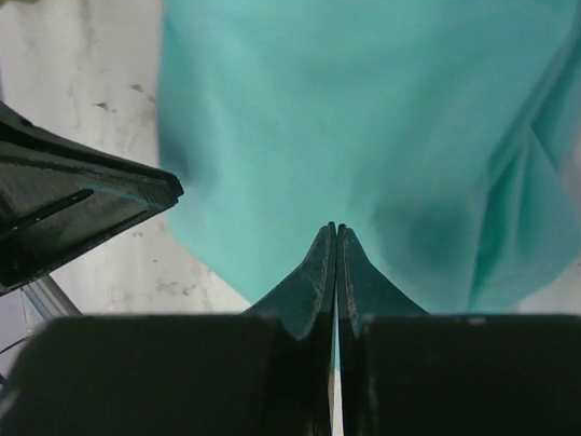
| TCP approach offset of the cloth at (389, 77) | 5.4 centimetres |
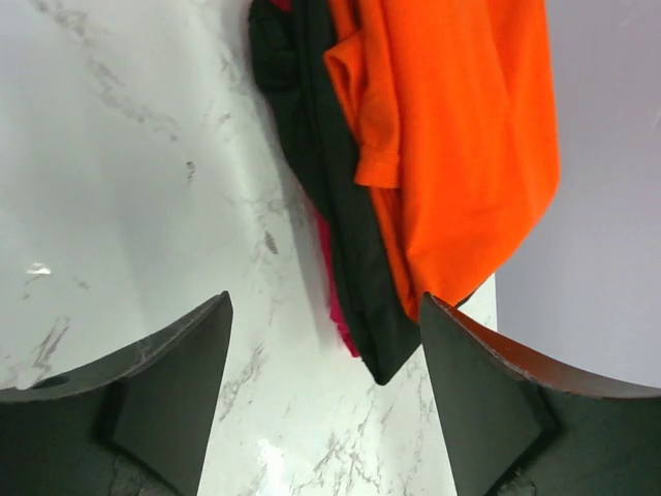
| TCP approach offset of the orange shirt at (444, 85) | 9.3 centimetres |
